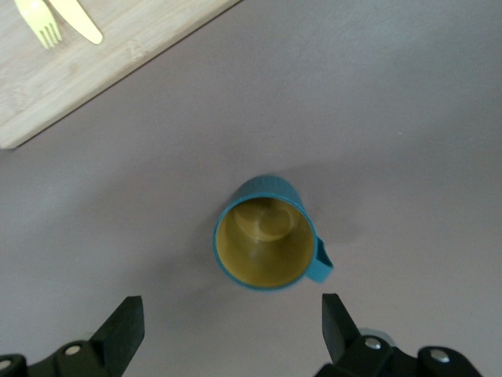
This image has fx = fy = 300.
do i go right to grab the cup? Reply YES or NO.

YES

